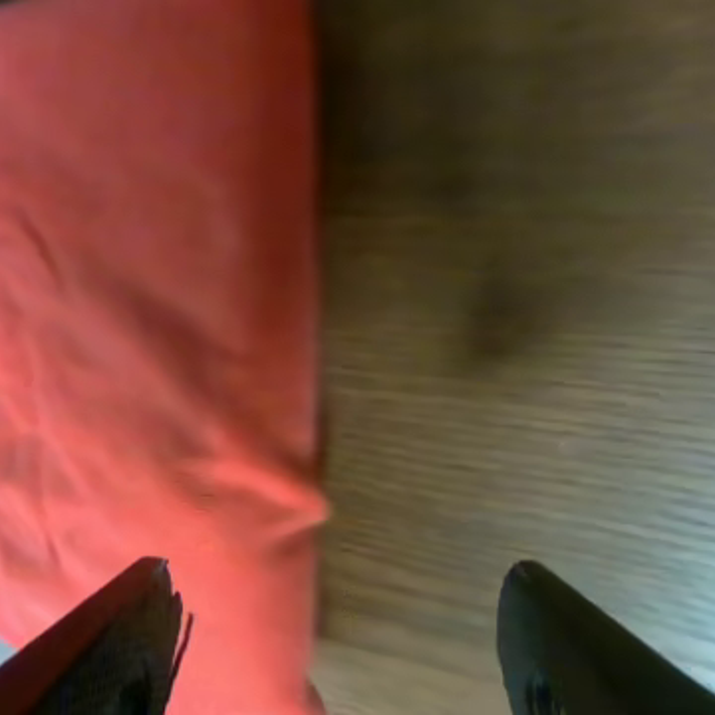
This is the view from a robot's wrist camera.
The range from the camera to the cloth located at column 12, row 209 is 6 inches.
For a straight-on approach to the cloth, shift the end effector 3 inches to the left and 2 inches up.
